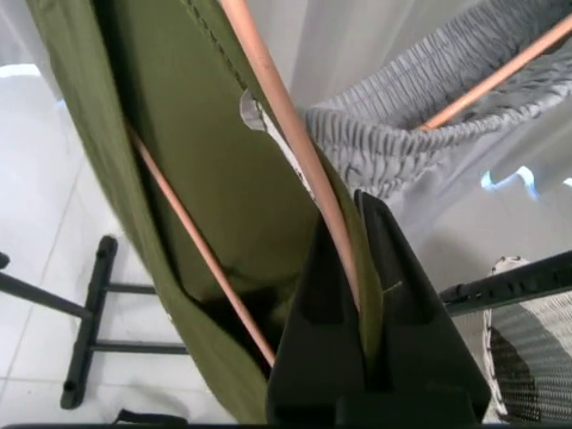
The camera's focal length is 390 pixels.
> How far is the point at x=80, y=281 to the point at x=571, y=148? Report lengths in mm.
That's roughly 1513 millimeters.
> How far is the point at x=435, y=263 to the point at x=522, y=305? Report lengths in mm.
That's roughly 368 millimeters.
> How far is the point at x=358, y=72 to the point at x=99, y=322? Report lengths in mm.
That's roughly 931 millimeters.
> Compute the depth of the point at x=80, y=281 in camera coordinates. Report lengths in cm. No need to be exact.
About 104 centimeters.
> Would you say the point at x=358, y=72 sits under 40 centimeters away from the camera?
No.
